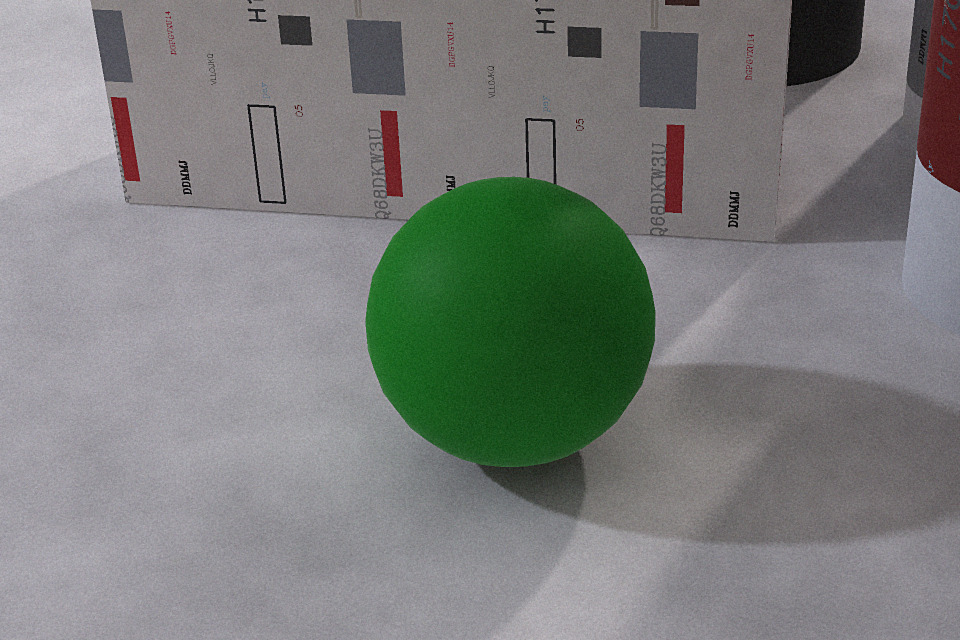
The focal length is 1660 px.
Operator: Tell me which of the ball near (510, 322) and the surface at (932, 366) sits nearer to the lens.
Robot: ball near (510, 322)
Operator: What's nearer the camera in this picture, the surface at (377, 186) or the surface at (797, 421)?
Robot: surface at (797, 421)
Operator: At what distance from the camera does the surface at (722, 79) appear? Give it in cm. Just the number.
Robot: 45.0
